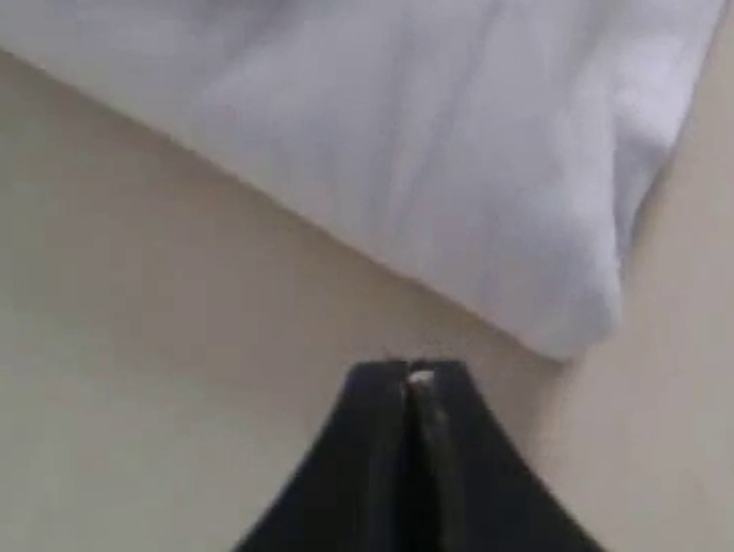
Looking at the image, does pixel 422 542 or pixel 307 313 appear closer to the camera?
pixel 422 542

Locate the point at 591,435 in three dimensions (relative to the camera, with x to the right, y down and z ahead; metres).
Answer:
(0.047, 0.033, 0.214)

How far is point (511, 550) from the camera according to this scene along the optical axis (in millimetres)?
79

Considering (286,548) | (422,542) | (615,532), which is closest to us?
(286,548)

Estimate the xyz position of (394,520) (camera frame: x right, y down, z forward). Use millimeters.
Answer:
(2, 20, 87)

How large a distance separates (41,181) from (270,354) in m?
0.067

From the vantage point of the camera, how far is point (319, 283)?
0.224 m

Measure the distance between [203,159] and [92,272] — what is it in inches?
1.40

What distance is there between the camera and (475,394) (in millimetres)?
108

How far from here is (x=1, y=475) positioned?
225 millimetres

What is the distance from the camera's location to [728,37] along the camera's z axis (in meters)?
0.220

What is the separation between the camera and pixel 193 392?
223 millimetres

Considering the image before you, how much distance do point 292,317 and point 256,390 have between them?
0.057 feet

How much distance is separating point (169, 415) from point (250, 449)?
0.064 ft

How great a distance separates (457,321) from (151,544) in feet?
0.261

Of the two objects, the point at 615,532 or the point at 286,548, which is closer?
the point at 286,548

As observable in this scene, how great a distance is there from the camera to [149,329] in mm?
226

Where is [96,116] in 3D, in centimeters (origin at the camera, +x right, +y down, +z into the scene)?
(-6.4, -3.7, 23.4)

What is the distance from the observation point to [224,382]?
223 mm

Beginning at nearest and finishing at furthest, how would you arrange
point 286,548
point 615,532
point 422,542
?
1. point 286,548
2. point 422,542
3. point 615,532

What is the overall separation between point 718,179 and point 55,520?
0.161 metres

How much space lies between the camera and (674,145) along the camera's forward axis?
0.216m
